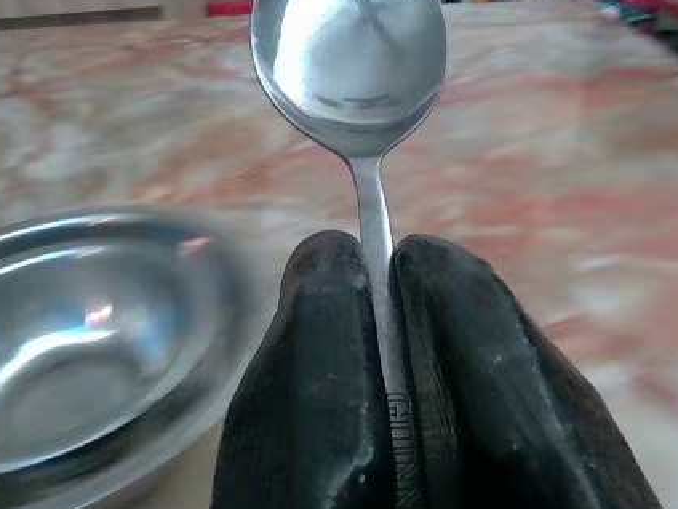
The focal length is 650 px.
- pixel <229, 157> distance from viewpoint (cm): 46.2
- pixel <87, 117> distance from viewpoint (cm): 55.7
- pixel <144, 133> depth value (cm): 51.7
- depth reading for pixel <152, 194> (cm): 41.8
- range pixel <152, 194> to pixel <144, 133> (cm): 12.1
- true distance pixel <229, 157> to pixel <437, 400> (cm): 41.1
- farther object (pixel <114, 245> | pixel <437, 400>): pixel <114, 245>
